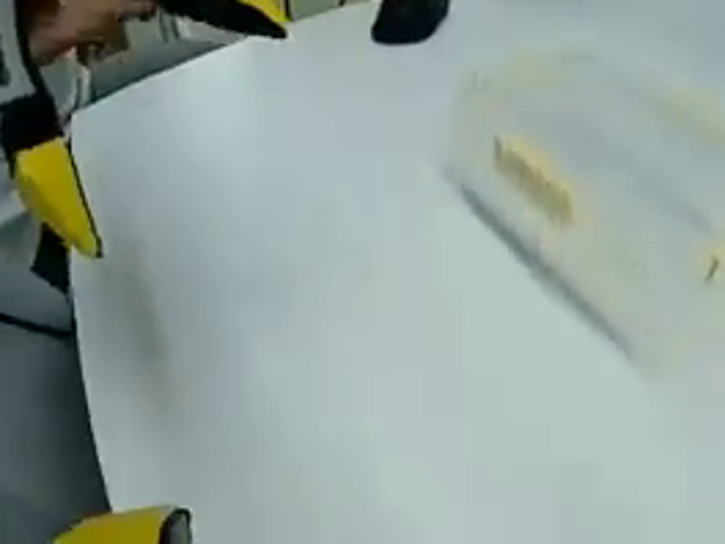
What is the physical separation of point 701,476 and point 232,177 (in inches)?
13.84

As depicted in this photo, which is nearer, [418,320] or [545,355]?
[545,355]

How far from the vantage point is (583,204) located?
0.250 m

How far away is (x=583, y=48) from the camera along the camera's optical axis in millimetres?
476

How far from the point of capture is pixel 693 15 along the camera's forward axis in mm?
517

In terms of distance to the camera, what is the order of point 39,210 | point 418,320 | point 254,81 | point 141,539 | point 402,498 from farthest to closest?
1. point 254,81
2. point 418,320
3. point 402,498
4. point 39,210
5. point 141,539

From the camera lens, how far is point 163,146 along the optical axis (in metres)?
0.457

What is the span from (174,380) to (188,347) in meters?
0.022

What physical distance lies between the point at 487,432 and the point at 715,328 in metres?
0.135

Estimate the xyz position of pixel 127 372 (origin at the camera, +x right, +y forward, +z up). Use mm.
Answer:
(-136, 309, -57)

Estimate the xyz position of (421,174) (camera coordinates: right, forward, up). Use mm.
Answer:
(39, 381, 65)

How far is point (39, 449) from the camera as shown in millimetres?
278

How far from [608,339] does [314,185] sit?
21.6 centimetres

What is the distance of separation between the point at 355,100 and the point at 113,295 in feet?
0.794

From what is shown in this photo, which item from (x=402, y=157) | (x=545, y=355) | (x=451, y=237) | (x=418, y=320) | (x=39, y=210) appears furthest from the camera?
(x=402, y=157)

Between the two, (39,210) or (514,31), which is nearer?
(39,210)

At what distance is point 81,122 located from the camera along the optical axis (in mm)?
518

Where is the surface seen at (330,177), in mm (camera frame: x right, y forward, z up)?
(-23, 394, 64)

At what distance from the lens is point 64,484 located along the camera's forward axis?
0.905 ft

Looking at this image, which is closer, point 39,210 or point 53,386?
point 39,210

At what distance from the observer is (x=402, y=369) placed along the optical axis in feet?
0.931

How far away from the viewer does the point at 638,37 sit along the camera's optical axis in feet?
1.589

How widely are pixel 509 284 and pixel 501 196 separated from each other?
7.3 cm
